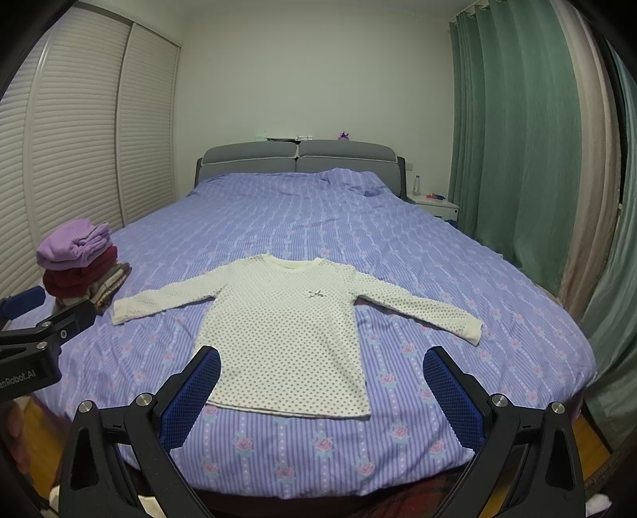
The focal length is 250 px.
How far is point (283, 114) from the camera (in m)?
1.937
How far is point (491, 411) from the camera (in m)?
0.058
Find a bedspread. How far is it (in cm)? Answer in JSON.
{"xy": [249, 223], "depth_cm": 85.4}
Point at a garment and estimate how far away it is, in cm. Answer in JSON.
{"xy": [279, 322], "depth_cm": 41.5}
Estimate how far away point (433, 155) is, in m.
2.064
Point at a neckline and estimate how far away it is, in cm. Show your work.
Location: (275, 263)
Opposite edges: (263, 261), (316, 266)
Size in pixels = √((316 − 263)² + (266 − 261)²) = 53 px
True size ≈ 12.8 cm
Distance from the camera = focal length × true size ÷ size in pixels = 250 × 12.8 ÷ 53 = 60.4 cm
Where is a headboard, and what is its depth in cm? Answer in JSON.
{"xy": [313, 155], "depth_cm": 192.1}
